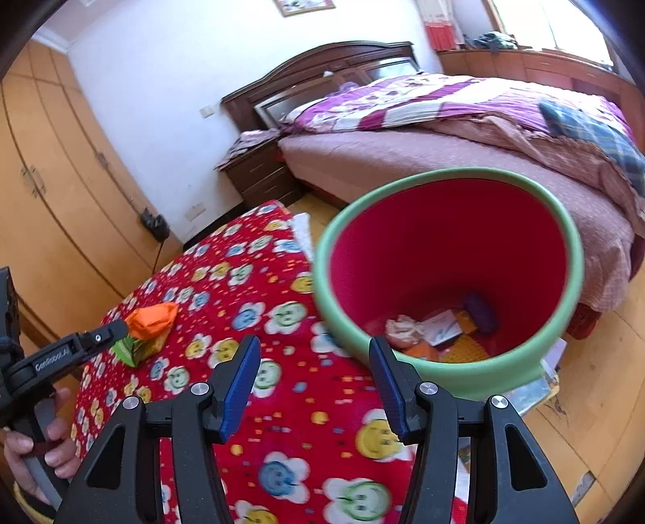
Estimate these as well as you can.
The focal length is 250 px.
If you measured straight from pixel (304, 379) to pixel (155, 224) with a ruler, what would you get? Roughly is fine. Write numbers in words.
one hundred sixty-eight centimetres
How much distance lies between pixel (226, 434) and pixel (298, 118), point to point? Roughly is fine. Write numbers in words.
one hundred seventy centimetres
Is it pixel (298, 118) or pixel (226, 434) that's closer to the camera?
pixel (226, 434)
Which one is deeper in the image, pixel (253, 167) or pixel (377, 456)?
pixel (253, 167)
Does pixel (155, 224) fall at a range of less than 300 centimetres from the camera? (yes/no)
yes
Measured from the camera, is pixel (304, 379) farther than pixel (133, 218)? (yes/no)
no
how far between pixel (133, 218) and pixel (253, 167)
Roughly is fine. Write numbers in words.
eighty-eight centimetres
